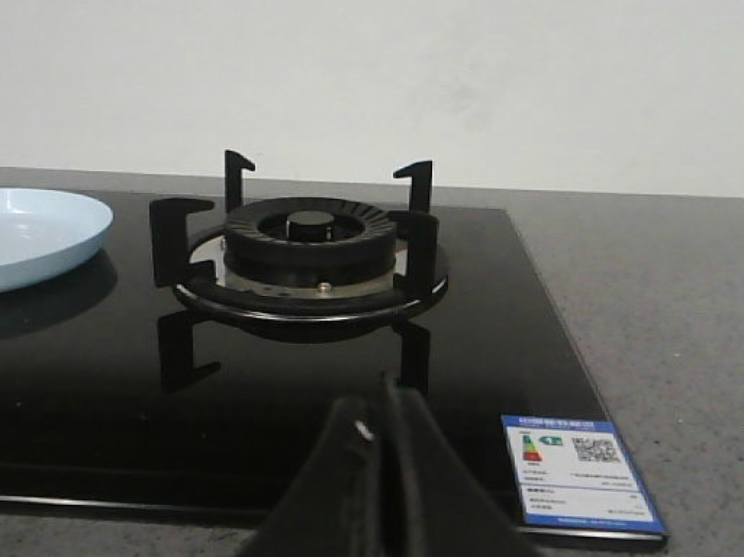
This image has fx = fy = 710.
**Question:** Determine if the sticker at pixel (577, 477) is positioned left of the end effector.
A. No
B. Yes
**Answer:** A. No

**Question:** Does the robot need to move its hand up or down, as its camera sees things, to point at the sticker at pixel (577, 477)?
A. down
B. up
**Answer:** A. down

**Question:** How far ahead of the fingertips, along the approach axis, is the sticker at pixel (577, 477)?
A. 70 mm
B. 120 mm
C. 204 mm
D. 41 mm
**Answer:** B. 120 mm

